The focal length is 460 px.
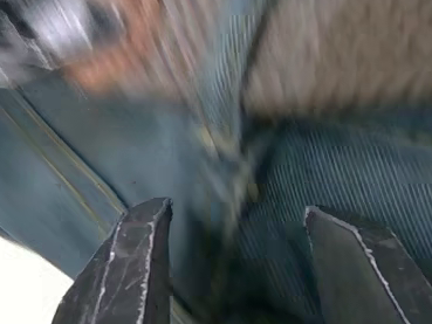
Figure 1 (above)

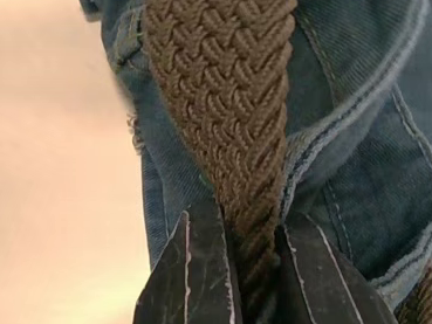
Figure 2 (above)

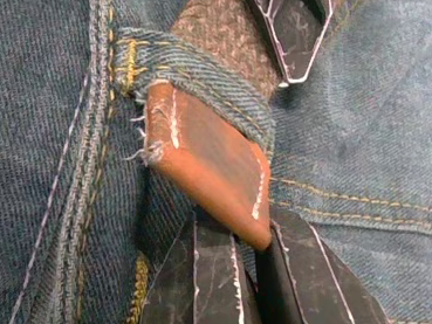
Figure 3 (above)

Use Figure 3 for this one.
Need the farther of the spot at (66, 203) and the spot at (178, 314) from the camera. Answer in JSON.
{"value": "spot at (66, 203)"}

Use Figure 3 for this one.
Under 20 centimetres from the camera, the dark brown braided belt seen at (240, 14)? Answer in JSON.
{"value": true}

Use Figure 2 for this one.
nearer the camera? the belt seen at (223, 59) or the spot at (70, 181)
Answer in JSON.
{"value": "belt seen at (223, 59)"}

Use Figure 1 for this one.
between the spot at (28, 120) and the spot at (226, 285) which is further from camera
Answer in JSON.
{"value": "spot at (28, 120)"}

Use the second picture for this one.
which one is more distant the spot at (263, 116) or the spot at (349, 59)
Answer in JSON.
{"value": "spot at (349, 59)"}

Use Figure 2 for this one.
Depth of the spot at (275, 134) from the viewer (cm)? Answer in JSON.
{"value_cm": 8.4}

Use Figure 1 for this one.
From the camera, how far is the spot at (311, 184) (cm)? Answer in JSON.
{"value_cm": 10.5}

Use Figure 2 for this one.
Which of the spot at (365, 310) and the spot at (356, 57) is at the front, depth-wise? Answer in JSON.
{"value": "spot at (365, 310)"}

